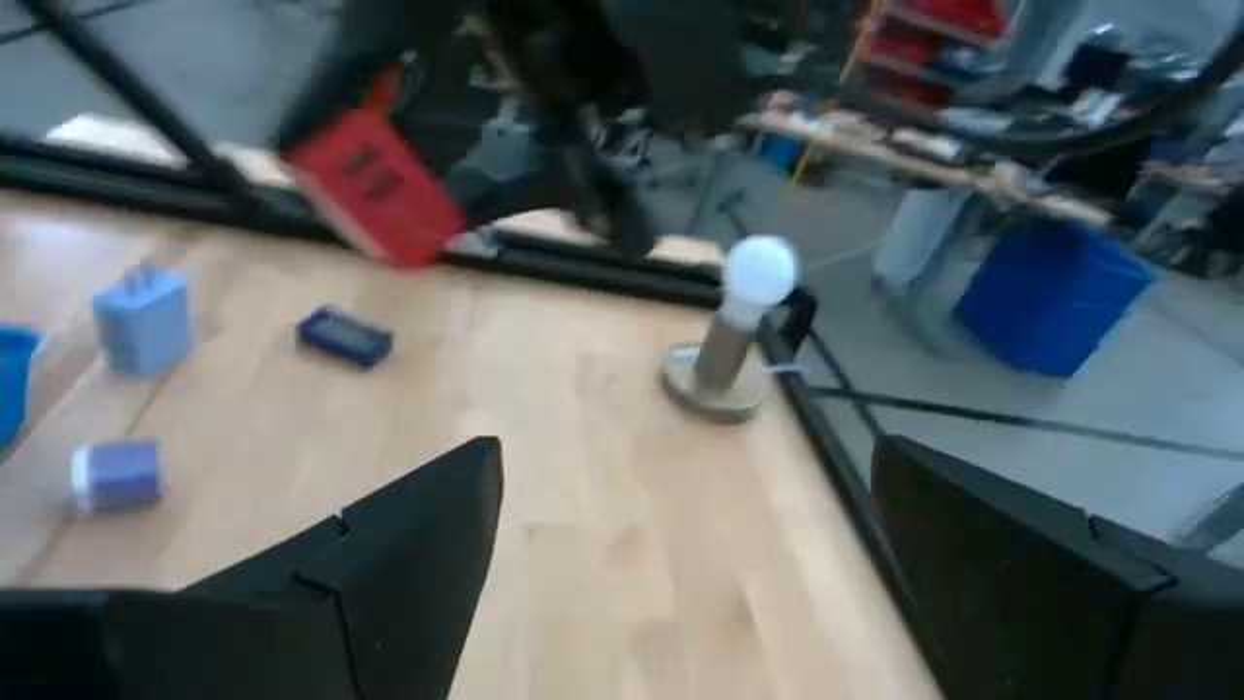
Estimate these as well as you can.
For a viewer looking at a mirror reflection of this photo, which item sits on the right-hand side, the small blue block at pixel (144, 302) or the red block at pixel (374, 187)?
Options: the red block | the small blue block
the small blue block
Sweeping a sheet leftward across the whole view, which ends up covered last: the red block at pixel (374, 187) or the small blue block at pixel (144, 302)?
Options: the red block | the small blue block
the small blue block
A shout from the camera bounces off each object. Which of the red block at pixel (374, 187) or the small blue block at pixel (144, 302) sends its echo back slower?
Options: the small blue block | the red block
the small blue block
Taking the top-left corner as the origin, which would have the minimum y pixel coordinate, the red block at pixel (374, 187) or the small blue block at pixel (144, 302)?
Options: the red block | the small blue block
the red block
Under the convention that brightness falls off with distance from the lens in a depth image, which object shows up more dimly, the small blue block at pixel (144, 302) or the red block at pixel (374, 187)?
Options: the small blue block | the red block
the small blue block
